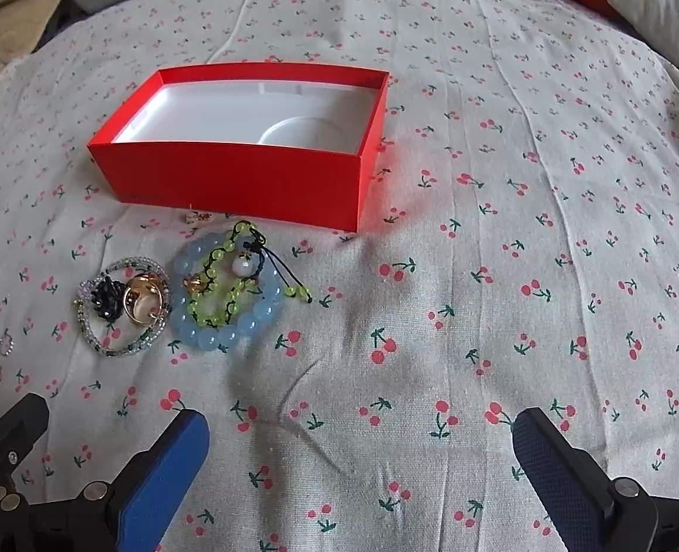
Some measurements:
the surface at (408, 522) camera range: 4.8 inches
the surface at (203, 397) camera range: 6.3 inches
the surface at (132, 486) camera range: 2.5 inches
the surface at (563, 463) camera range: 2.6 inches
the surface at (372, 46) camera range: 12.8 inches
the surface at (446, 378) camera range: 6.3 inches
